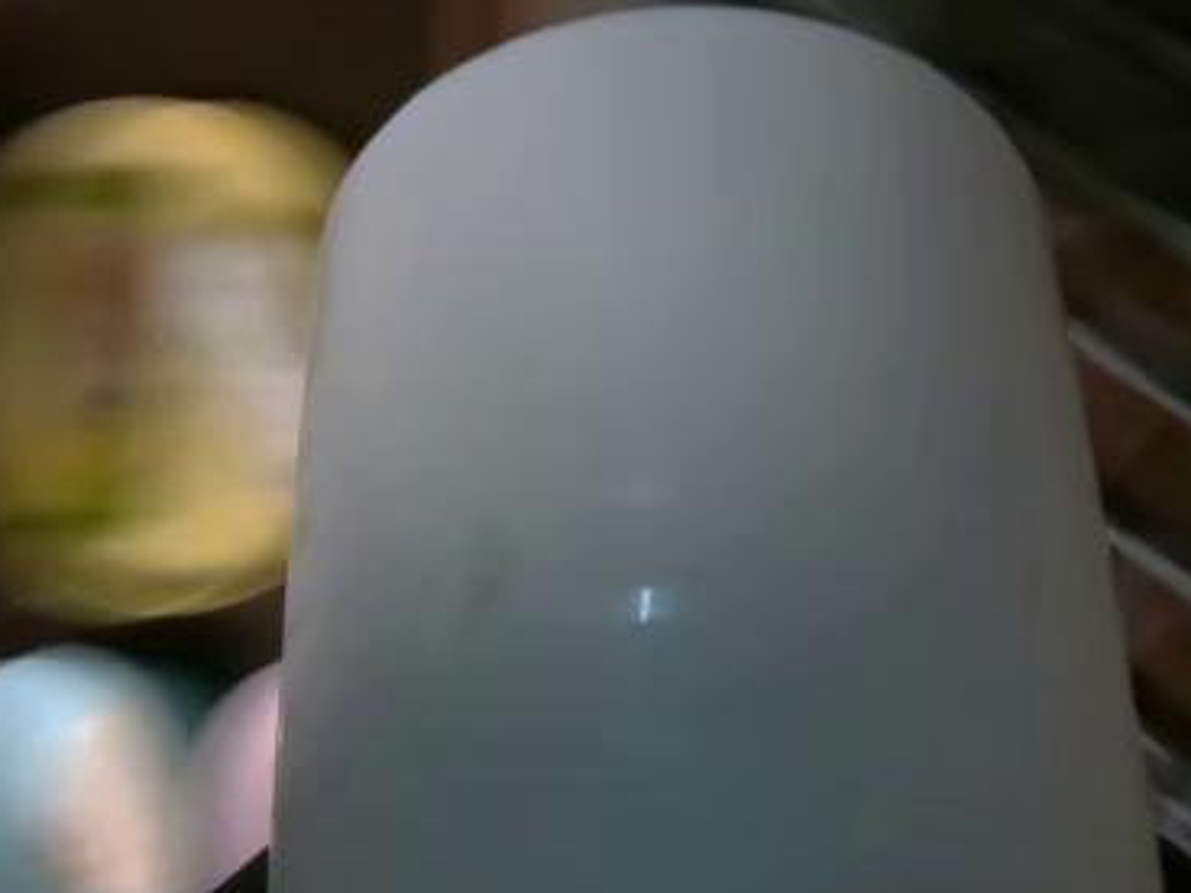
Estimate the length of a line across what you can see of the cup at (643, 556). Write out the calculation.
Physical span ≈ 5.9 cm
Endpoints: (296, 556), (1105, 556)
Span in the image = 1105 − 296 = 809 px
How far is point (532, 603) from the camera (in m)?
0.063
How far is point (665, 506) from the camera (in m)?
0.063
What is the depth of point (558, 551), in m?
0.063
